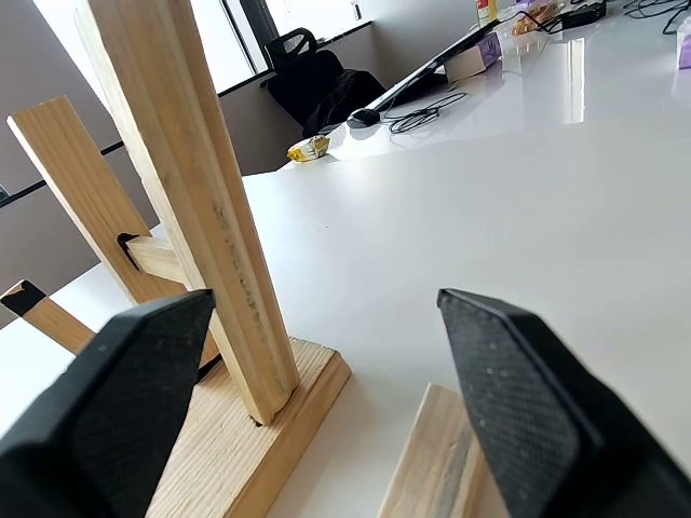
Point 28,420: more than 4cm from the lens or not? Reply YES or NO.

YES

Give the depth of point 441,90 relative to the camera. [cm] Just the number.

82.3

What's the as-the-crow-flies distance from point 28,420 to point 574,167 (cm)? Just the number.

42.6

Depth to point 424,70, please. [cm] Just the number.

74.5

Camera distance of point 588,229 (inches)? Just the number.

10.1

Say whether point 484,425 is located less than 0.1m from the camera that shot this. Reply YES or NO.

YES

